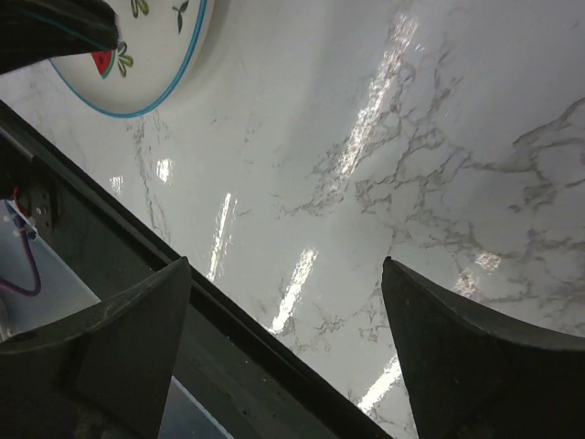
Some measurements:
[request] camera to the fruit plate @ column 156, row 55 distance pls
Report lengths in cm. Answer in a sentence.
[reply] From the lens, the fruit plate @ column 156, row 55 is about 23.1 cm away.
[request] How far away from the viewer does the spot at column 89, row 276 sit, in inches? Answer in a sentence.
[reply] The depth of the spot at column 89, row 276 is 16.3 in.
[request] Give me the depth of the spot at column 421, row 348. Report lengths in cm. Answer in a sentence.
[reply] From the lens, the spot at column 421, row 348 is about 10.7 cm away.
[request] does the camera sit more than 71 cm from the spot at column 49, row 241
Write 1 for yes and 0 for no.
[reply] 0
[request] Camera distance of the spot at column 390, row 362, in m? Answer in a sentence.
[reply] In camera coordinates, the spot at column 390, row 362 has a depth of 0.209 m.
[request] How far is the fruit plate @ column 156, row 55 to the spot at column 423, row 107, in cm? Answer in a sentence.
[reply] In the real scene, the fruit plate @ column 156, row 55 and the spot at column 423, row 107 are separated by 17.5 cm, point to point.
